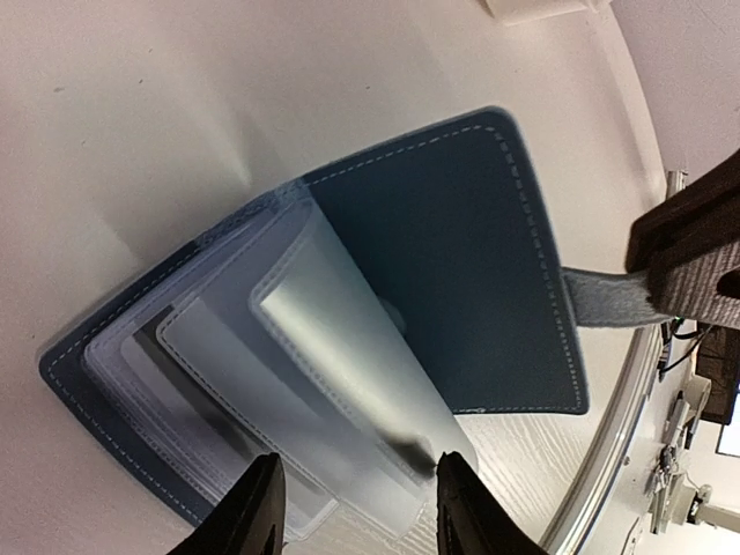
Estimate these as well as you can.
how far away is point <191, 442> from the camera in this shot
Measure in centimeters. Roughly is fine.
About 10 cm

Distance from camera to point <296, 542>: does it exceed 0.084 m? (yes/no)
Yes

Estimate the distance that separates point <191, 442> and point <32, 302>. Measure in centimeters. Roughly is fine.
About 6 cm

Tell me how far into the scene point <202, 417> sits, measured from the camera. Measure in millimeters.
About 97 mm

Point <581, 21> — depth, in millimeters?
About 285 mm

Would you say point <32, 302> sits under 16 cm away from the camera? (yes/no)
Yes

